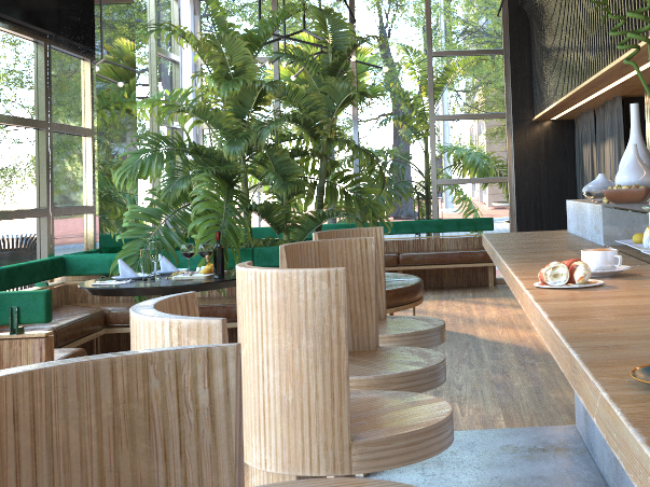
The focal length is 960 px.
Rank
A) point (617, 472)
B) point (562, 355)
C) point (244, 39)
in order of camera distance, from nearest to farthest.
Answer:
point (562, 355)
point (617, 472)
point (244, 39)

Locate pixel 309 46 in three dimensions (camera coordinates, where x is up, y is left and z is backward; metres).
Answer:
(2.48, 0.20, -12.11)

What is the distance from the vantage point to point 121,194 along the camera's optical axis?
8.69m

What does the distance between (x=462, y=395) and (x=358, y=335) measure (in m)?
2.56

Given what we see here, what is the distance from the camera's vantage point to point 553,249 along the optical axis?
339 centimetres

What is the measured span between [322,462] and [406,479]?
1647 millimetres

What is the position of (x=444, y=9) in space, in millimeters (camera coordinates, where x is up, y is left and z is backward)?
(2966, -1488, -11873)

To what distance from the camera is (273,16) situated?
8898 mm

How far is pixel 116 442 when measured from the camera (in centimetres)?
121

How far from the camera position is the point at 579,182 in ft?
36.5

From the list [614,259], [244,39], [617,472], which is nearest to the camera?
[614,259]

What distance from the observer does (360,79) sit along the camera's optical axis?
39.6ft

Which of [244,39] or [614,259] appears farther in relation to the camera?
[244,39]

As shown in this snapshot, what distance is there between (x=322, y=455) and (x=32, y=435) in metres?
1.24

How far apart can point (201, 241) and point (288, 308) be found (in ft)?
17.4

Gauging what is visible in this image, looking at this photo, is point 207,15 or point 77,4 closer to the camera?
point 77,4

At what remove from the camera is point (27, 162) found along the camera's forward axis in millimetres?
7908

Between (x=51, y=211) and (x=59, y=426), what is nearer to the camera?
(x=59, y=426)

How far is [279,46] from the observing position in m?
12.2

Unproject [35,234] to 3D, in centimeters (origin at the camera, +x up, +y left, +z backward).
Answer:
(10, 225, -805)

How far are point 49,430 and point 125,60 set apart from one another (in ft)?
26.2

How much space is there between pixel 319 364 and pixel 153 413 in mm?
1099

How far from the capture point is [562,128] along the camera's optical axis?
11.6m
